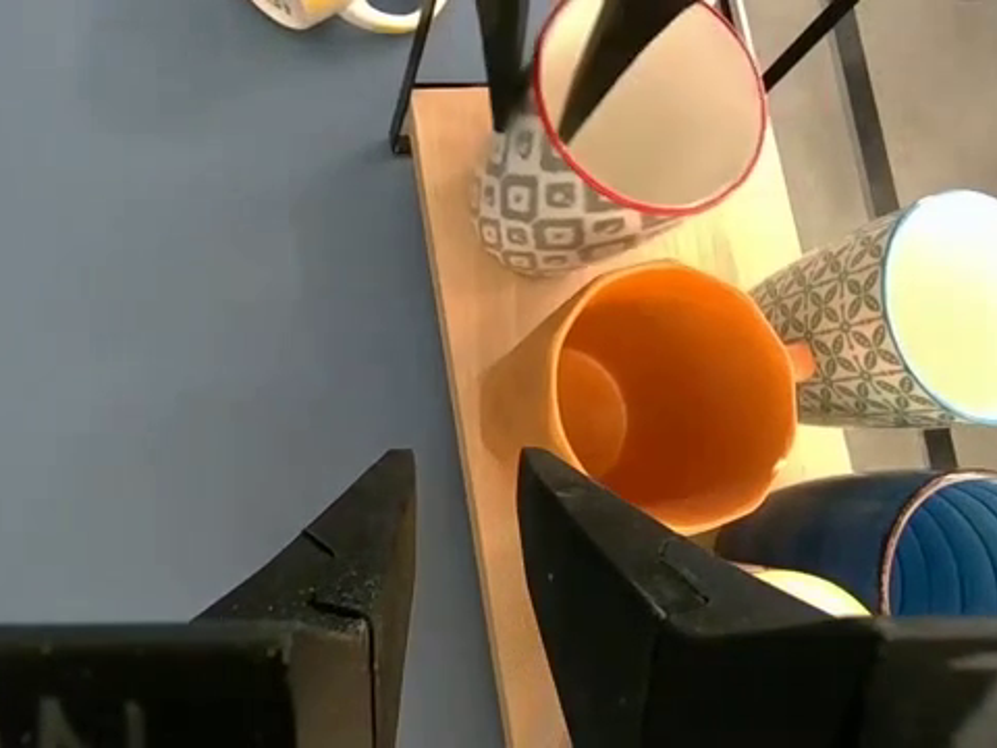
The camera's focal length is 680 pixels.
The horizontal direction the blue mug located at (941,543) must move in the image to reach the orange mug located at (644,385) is left.
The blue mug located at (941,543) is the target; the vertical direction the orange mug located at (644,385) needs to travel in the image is down.
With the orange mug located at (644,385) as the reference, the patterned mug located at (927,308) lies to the right in the picture.
